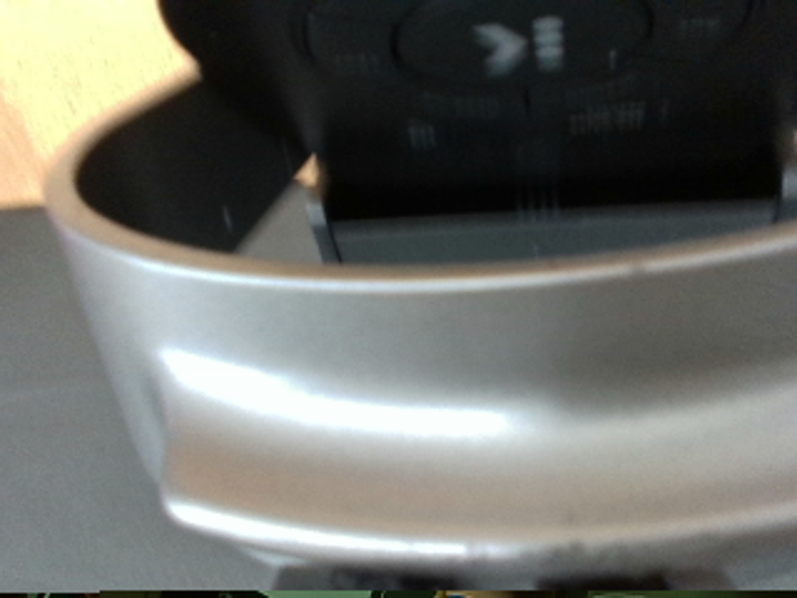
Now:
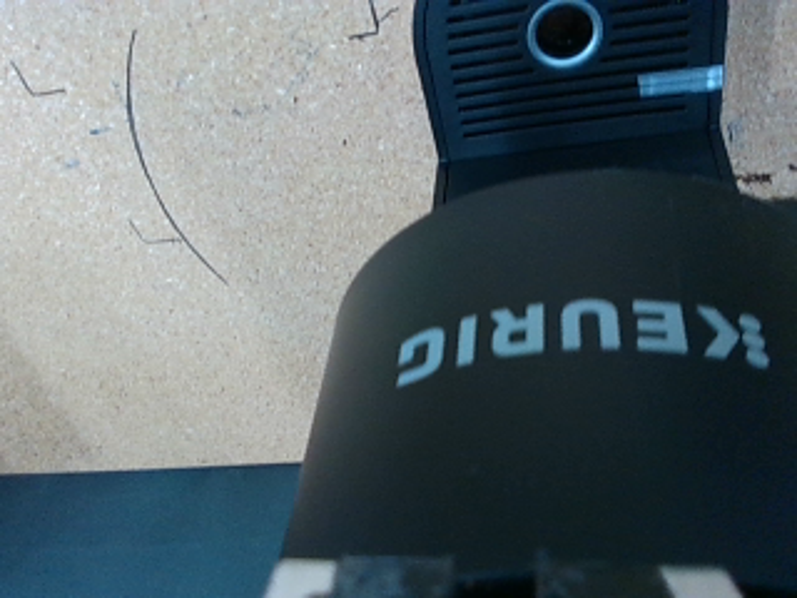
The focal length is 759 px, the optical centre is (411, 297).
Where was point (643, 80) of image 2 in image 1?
out of view
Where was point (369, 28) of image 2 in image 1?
out of view
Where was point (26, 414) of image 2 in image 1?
out of view
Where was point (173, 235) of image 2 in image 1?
out of view
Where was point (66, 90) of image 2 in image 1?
out of view
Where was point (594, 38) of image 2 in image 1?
out of view
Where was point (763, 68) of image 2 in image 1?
out of view
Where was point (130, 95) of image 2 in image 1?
out of view
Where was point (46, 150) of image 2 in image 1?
out of view
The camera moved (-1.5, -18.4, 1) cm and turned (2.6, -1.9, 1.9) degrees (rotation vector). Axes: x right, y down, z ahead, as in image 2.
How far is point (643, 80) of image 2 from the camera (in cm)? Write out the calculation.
Same point in image 1: out of view, so can't triangulate
Depth: about 30.7 cm
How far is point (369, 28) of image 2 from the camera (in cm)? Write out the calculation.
Same point in image 1: out of view, so can't triangulate
Depth: about 33.5 cm
